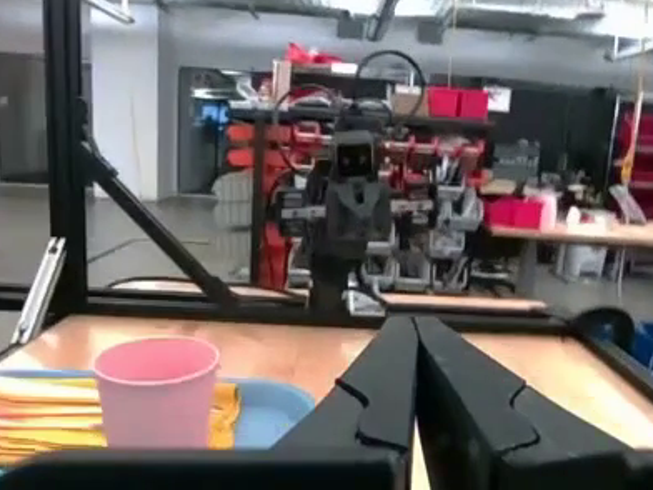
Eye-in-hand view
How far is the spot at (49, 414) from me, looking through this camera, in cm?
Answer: Roughly 47.6 cm from the viewpoint.
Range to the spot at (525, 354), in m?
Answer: Maybe 0.696 m.
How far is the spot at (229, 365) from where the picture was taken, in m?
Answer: Its depth is about 0.624 m.
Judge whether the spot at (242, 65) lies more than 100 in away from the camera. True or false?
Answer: True
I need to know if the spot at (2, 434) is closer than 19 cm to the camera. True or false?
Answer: False
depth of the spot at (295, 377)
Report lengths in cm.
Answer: That's 60.2 cm.
